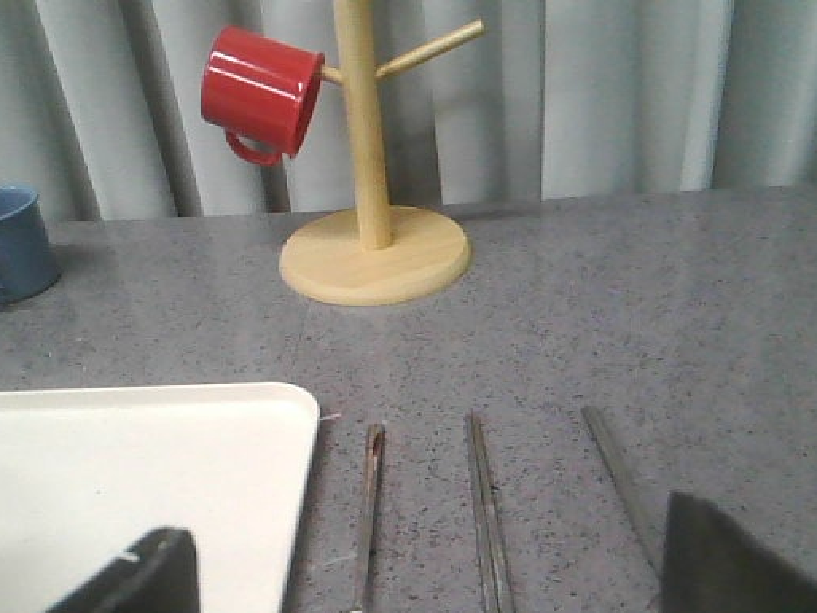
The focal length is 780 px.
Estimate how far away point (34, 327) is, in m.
0.555
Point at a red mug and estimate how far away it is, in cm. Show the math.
Pixel: (260, 83)
Edge pixels: (202, 81), (310, 115)
Apparent span = sqrt((310 - 202)^2 + (115 - 81)^2) = 113 px
Physical span: about 7.2 cm
Depth = focal length * physical span / apparent span = 780 * 7.2 / 113 = 49.7 cm
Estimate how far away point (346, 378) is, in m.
0.487
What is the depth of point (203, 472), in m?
0.420
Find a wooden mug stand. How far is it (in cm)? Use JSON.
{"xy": [378, 253], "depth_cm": 59.5}
